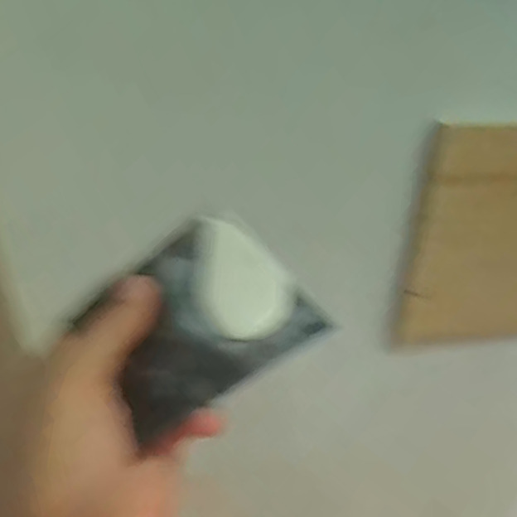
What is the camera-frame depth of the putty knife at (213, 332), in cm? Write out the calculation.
Edge pixels: (136, 443), (327, 318)
Physical size parallel to the image plane ≈ 10.6 cm
Size in the image = √((327 − 136)² + (443 − 318)²) = 228 px
Focal length ≈ 540 px
Distance from the camera = focal length × physical size / size in the image = 540 × 10.6 / 228 = 25.1 cm
